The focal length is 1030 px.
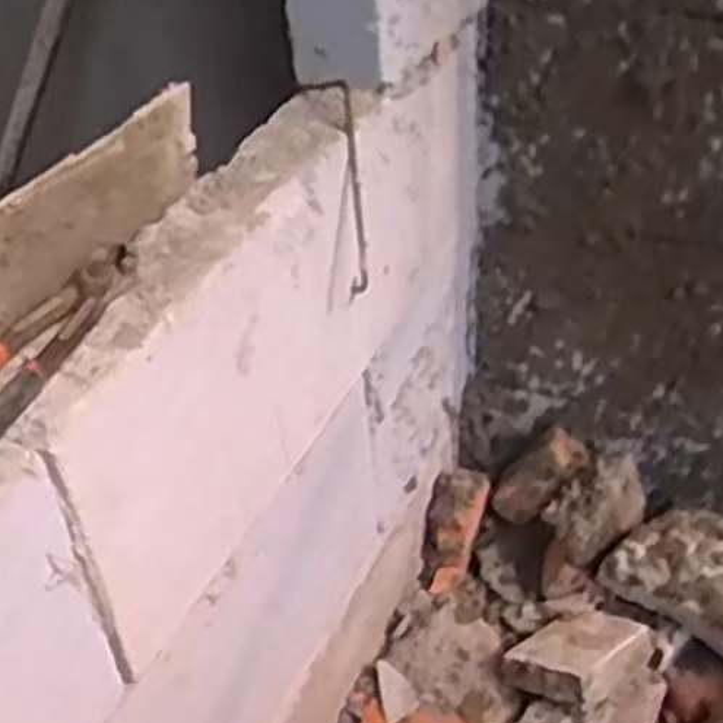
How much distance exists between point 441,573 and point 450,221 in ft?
1.24

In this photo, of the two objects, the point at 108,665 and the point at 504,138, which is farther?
the point at 504,138

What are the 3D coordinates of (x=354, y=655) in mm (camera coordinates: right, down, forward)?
(-7, 287, 980)

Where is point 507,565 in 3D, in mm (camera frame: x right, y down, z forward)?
(157, 219, 1087)

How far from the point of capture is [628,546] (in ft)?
3.26

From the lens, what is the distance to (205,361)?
60.1 cm

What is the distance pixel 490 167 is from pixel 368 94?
27.5 cm

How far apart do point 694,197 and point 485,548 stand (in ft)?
1.38

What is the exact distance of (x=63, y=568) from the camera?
0.52m

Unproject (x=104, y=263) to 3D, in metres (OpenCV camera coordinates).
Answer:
(-0.143, -0.053, 0.575)

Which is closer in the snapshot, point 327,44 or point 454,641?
point 327,44

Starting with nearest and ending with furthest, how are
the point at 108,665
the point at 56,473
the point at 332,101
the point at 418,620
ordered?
the point at 56,473 < the point at 108,665 < the point at 332,101 < the point at 418,620

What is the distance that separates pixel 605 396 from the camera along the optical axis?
1.09 meters

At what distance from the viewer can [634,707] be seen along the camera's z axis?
0.94 meters

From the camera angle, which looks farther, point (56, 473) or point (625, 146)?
point (625, 146)

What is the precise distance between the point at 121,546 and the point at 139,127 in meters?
0.24

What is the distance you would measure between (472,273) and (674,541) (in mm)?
333

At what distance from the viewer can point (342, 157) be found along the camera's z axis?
2.366 feet

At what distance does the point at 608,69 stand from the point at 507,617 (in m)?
0.54

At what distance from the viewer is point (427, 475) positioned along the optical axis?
1.07m

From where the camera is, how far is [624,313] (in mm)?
1031

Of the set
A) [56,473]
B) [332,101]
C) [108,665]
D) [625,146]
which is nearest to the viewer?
[56,473]

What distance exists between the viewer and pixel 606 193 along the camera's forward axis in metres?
0.96
